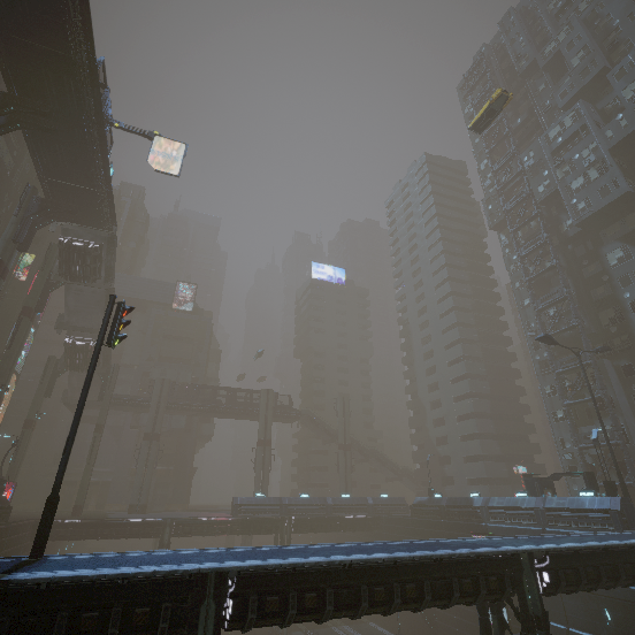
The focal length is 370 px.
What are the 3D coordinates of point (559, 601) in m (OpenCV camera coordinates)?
(17.70, 20.66, 27.64)

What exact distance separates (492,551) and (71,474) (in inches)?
2660

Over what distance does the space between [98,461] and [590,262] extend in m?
79.0

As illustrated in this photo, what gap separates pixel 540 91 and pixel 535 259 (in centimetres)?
2741

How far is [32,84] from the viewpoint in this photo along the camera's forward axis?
939 inches

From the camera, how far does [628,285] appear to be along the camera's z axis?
38918 mm

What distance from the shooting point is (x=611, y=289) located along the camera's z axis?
1593 inches

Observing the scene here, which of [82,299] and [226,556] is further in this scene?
[82,299]

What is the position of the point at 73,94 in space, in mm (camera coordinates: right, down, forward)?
(-16589, -15145, 24481)

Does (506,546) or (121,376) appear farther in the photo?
(121,376)

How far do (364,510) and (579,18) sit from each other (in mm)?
71795

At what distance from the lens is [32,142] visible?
1102 inches

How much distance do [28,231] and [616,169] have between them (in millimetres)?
58881

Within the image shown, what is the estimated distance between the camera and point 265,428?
5955 cm

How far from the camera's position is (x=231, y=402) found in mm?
61387

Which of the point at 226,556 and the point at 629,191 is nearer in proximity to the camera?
the point at 226,556

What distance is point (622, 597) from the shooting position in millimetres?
23920

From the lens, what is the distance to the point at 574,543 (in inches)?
698

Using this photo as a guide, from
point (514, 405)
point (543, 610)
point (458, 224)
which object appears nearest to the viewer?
point (543, 610)

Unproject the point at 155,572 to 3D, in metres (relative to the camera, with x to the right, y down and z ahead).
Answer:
(-4.61, 7.25, 10.78)

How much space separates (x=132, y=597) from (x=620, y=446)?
42.9 metres

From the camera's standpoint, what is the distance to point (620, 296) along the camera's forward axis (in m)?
39.5

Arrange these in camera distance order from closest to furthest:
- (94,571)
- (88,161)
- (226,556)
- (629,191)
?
(94,571), (226,556), (88,161), (629,191)
